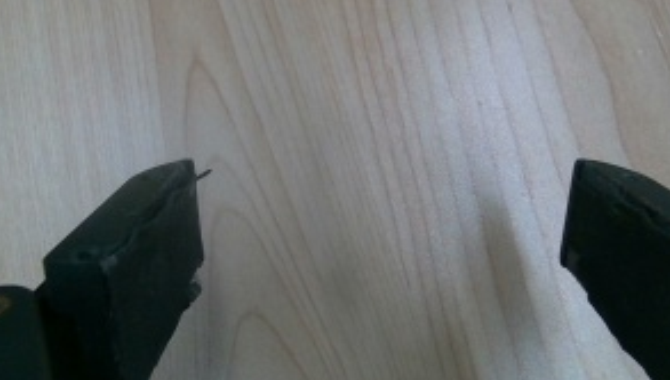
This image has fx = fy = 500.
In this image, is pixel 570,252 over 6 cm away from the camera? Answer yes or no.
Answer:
Yes
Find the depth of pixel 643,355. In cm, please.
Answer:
7.4 cm
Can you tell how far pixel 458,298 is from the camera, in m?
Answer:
0.133 m
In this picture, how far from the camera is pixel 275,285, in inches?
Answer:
5.4 in
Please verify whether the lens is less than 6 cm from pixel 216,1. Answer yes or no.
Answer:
No
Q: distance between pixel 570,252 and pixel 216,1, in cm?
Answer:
12.2 cm
